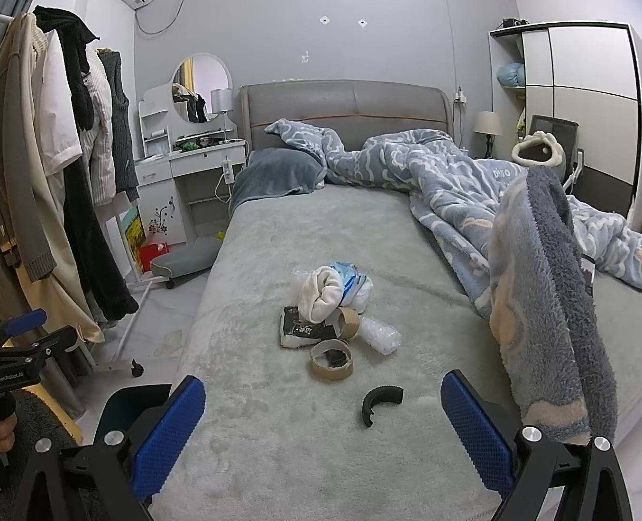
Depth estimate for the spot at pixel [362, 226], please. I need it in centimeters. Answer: 76.4 centimeters
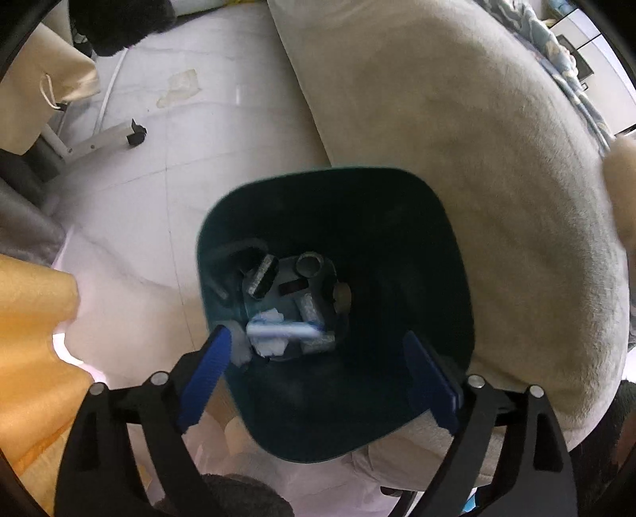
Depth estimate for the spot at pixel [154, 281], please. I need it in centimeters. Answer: 37.8 centimeters
